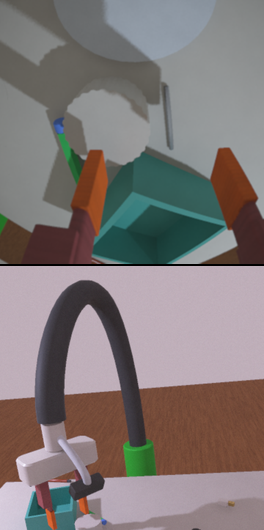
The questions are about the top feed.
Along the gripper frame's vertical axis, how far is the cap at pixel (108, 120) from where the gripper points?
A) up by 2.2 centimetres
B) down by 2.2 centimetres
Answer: A
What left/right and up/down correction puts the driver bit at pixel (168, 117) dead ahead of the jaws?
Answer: right by 0.8 centimetres, up by 1.1 centimetres
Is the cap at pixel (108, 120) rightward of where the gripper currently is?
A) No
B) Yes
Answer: A
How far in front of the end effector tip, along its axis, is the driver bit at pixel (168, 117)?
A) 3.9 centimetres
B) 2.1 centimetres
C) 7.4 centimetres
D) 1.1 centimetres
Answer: A
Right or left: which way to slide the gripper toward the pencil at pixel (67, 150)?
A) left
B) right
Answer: A
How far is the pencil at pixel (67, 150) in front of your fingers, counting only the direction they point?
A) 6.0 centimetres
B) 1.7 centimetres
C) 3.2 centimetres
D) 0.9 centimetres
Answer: C
